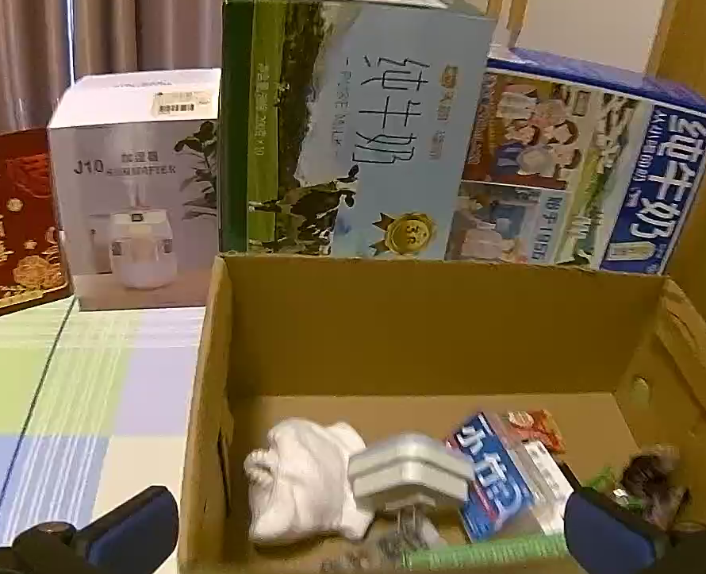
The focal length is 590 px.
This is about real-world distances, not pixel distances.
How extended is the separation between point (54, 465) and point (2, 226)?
0.213m

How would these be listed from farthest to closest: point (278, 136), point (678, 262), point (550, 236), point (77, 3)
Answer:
point (77, 3) → point (678, 262) → point (550, 236) → point (278, 136)

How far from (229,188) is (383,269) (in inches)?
6.25

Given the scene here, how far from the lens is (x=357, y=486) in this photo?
1.142 feet

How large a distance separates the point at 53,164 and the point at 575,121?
1.502 ft

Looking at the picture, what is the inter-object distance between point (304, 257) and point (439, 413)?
0.171 meters

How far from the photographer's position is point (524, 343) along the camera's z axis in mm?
438

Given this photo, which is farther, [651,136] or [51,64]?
[51,64]

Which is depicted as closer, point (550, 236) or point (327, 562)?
point (327, 562)

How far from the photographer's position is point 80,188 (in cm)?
43.7

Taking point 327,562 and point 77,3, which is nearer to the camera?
point 327,562

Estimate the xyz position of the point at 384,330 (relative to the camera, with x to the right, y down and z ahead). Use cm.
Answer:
(2.2, 3.1, 41.8)

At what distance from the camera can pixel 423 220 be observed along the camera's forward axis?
1.715 ft

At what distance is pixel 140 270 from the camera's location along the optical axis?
495 mm

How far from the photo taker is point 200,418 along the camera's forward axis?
266 mm

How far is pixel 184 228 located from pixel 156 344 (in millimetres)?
102

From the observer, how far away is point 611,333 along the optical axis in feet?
1.444

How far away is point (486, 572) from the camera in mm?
218

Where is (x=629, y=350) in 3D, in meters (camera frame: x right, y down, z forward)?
(0.230, 0.049, 0.454)

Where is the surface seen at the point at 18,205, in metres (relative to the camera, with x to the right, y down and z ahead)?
(-0.284, -0.076, 0.444)

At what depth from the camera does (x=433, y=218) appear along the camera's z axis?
52.5 cm

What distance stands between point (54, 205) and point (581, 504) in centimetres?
47.4

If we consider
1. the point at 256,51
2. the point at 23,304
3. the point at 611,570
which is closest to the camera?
the point at 611,570
